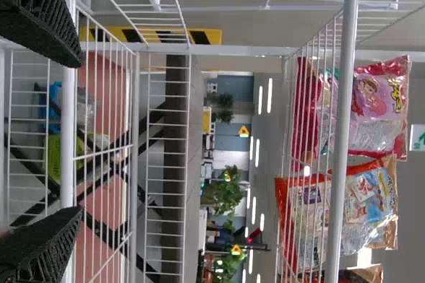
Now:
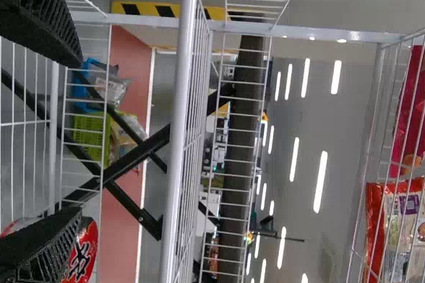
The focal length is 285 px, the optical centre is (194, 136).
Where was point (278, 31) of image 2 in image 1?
[230, 50]
